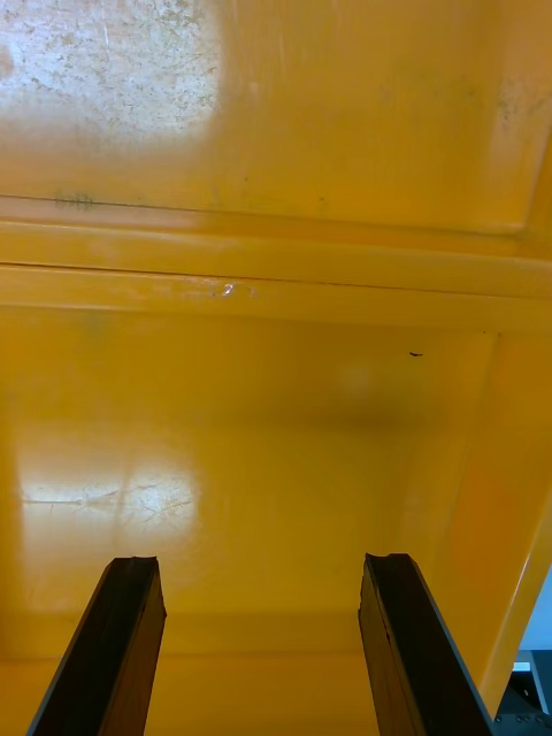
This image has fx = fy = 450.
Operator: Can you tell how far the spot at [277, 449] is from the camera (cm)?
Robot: 27.0 centimeters
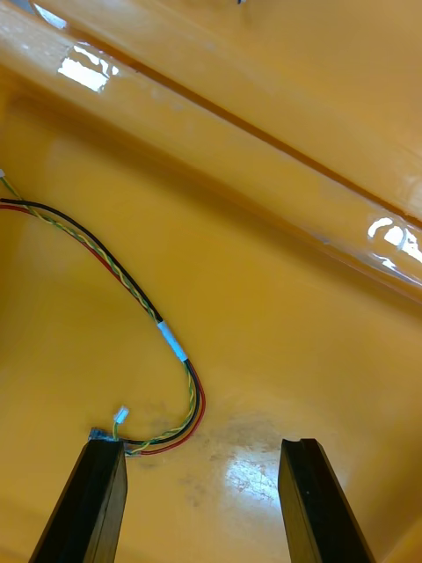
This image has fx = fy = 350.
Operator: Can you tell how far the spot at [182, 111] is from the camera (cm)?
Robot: 9.5 centimeters
